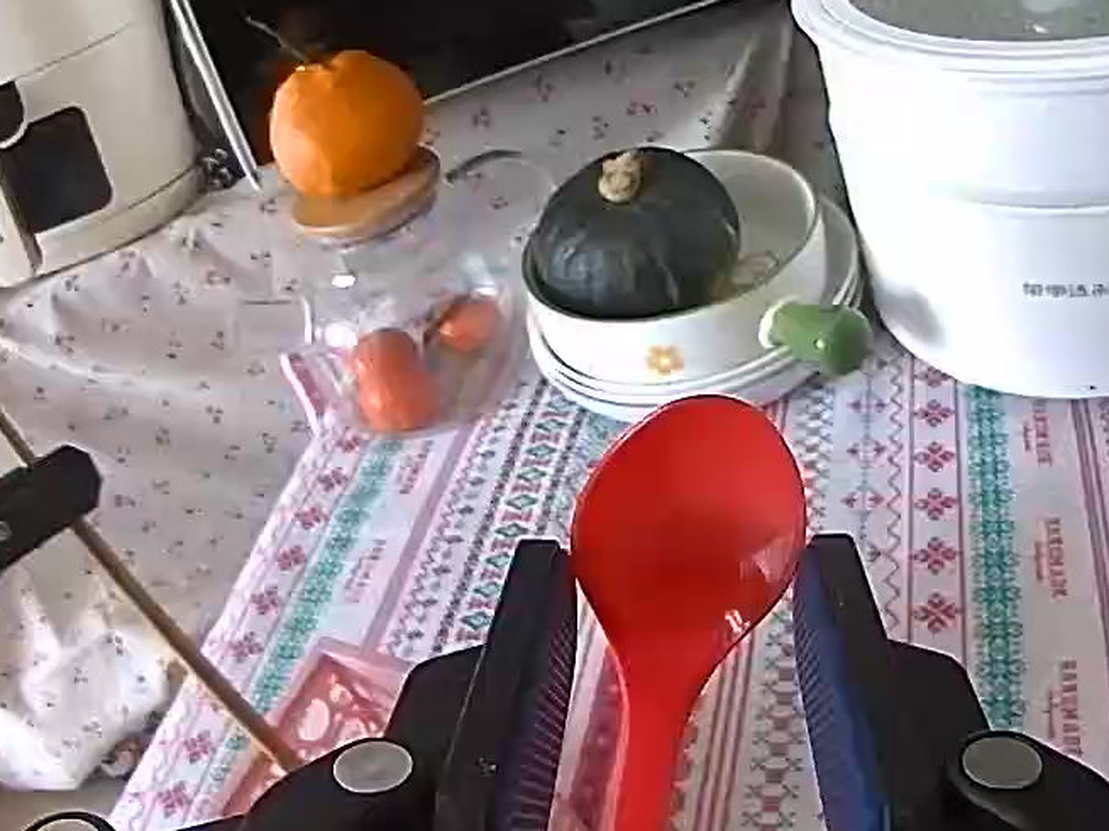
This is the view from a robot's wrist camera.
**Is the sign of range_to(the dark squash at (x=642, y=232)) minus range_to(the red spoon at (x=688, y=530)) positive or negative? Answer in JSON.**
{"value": "positive"}

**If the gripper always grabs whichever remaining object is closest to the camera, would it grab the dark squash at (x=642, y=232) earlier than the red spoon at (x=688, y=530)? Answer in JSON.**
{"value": "no"}

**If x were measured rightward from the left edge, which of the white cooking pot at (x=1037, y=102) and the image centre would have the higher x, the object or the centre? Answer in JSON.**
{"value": "the object"}

